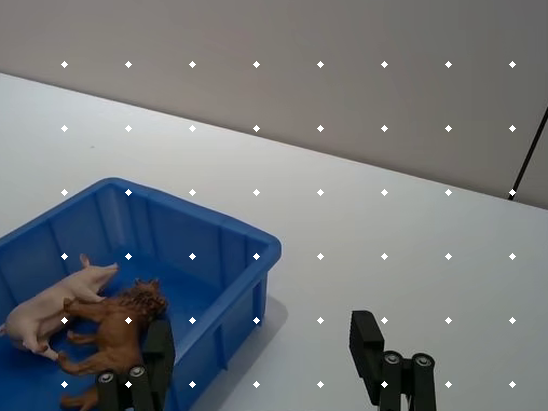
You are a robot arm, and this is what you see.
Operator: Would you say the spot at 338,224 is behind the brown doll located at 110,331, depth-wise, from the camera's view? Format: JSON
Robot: {"value": true}
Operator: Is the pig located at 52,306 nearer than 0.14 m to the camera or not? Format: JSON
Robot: {"value": false}
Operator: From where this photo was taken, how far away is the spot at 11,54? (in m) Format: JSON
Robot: {"value_m": 0.791}
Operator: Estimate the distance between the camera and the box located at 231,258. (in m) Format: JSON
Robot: {"value_m": 0.332}
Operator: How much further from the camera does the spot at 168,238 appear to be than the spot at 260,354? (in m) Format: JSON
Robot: {"value_m": 0.049}
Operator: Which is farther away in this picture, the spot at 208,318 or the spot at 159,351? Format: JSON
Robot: {"value": "spot at 208,318"}
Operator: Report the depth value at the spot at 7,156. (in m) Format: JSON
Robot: {"value_m": 0.544}
